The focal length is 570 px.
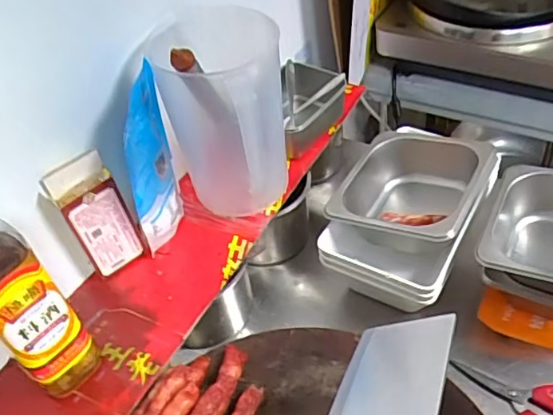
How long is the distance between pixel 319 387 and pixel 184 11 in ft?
1.428

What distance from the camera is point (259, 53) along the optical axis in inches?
25.91

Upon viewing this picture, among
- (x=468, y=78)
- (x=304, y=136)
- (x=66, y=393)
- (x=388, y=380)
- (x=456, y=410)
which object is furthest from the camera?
(x=468, y=78)

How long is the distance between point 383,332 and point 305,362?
183 mm

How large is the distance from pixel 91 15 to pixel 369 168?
0.404 m

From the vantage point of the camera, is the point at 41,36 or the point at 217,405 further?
the point at 41,36

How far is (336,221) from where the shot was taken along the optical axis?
0.663 metres

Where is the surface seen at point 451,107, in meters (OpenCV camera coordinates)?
(0.335, -0.192, 1.063)

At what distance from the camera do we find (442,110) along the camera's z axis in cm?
108.9

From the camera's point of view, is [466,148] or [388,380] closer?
[388,380]

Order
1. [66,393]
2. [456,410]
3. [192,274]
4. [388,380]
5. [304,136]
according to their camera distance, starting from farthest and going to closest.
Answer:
[304,136], [192,274], [66,393], [456,410], [388,380]

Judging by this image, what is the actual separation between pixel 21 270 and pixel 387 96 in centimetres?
84.2

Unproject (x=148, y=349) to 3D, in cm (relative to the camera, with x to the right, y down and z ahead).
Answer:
(-12.7, 14.2, 58.7)

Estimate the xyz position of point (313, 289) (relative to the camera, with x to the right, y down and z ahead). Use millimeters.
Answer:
(54, 118, 820)

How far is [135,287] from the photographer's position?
64.6 cm

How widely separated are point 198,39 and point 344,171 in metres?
0.334

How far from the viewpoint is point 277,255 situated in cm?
76.3

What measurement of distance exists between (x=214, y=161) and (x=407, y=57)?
539mm

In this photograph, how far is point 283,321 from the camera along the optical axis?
741 mm

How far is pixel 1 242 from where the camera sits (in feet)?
1.519

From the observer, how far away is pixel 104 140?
2.186 feet

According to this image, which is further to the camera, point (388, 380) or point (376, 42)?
point (376, 42)

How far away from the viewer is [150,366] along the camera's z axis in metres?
0.569
